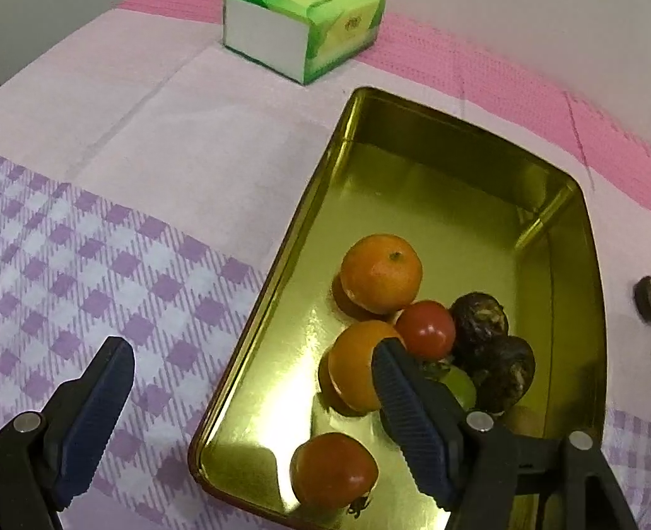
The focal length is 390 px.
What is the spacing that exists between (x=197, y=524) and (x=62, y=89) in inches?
13.29

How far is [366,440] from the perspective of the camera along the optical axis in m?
0.170

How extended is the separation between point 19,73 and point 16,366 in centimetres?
30.3

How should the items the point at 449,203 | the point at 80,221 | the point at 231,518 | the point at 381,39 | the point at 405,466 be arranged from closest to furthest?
the point at 231,518 < the point at 405,466 < the point at 80,221 < the point at 449,203 < the point at 381,39

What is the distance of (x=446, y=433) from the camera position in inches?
2.98

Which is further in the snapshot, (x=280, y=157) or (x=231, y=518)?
(x=280, y=157)

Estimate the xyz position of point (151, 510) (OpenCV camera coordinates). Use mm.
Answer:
(-70, 110, 134)

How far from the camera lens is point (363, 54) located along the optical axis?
0.348 m

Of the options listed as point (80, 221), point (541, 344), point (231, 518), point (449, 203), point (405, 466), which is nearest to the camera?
point (231, 518)

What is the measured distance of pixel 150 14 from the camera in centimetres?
33.7

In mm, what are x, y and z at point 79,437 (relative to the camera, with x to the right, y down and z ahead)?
(-50, 38, 65)

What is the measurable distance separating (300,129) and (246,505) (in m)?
0.237

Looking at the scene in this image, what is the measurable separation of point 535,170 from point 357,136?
130mm

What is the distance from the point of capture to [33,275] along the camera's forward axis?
6.72 inches

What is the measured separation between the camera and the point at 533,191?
0.253 m

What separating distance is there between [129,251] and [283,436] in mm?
125

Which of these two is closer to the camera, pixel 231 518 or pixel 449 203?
pixel 231 518

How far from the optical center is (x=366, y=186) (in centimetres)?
24.8

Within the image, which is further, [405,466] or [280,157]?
[280,157]

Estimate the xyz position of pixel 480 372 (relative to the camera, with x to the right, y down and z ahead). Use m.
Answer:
(0.075, 0.051, 0.170)

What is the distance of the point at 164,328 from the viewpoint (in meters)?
0.176

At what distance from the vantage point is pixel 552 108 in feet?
1.234
